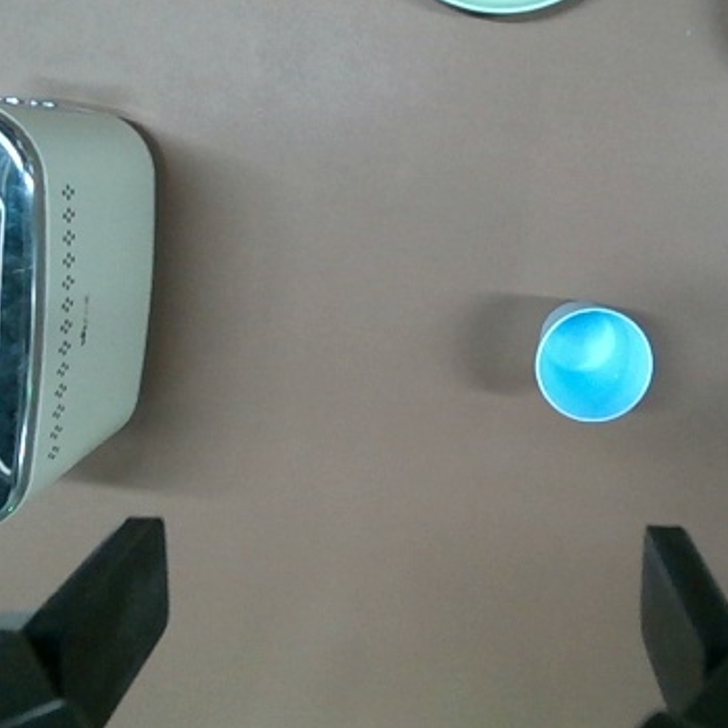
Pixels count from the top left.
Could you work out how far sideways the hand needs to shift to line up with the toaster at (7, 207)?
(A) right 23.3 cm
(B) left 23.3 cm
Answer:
(B) left 23.3 cm
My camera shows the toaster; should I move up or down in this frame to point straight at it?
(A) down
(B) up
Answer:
(B) up
